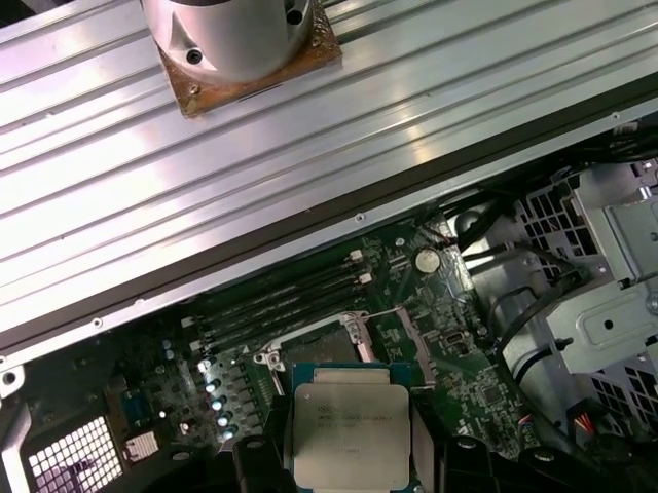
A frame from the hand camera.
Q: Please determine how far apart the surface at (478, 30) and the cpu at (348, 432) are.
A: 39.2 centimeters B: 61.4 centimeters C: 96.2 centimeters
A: A
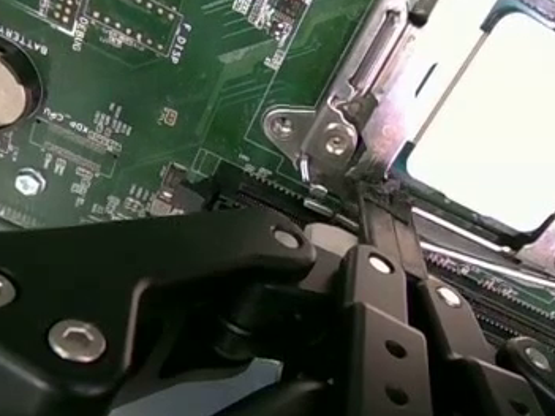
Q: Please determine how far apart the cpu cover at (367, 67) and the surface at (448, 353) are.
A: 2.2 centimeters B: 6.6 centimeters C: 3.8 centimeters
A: B
